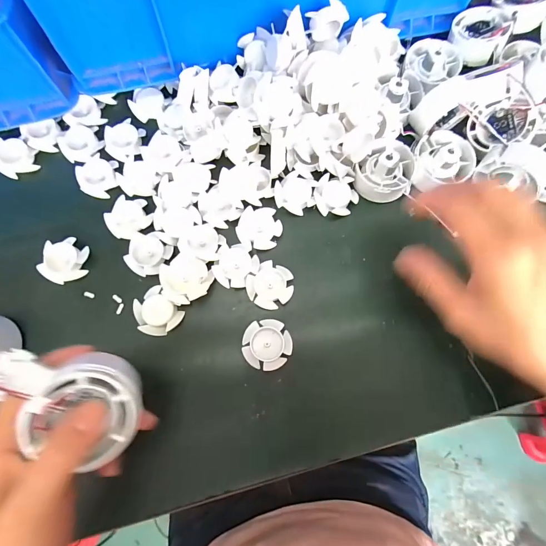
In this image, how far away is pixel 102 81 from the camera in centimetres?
30.8

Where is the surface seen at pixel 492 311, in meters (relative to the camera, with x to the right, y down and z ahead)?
(0.129, 0.022, 0.190)

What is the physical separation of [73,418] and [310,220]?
9.22 inches

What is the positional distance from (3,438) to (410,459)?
465 mm

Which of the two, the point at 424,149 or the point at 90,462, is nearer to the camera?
the point at 90,462

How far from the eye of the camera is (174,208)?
294 millimetres

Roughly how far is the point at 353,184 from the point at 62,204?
0.281 meters

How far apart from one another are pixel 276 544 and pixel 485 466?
0.859 m

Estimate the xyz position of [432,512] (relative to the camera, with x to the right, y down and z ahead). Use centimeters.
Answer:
(44.4, 66.7, 89.9)

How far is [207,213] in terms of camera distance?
30.1 centimetres

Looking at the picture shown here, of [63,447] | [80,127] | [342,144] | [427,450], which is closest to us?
[63,447]

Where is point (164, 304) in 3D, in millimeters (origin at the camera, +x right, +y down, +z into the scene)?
(-94, 27, 281)

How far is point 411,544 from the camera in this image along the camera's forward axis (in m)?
0.338

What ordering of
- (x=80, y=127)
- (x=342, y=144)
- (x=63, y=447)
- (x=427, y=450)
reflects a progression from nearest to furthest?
(x=63, y=447)
(x=342, y=144)
(x=80, y=127)
(x=427, y=450)

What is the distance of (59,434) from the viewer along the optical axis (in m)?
0.172

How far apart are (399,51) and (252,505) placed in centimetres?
53.4

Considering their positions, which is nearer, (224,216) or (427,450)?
(224,216)

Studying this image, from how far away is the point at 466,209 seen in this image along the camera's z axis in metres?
0.198

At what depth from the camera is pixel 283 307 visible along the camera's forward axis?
290 millimetres

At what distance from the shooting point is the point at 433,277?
22.5 cm

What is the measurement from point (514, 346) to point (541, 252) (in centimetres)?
5.6

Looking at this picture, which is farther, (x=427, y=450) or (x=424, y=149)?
(x=427, y=450)

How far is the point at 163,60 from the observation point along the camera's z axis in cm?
30.3
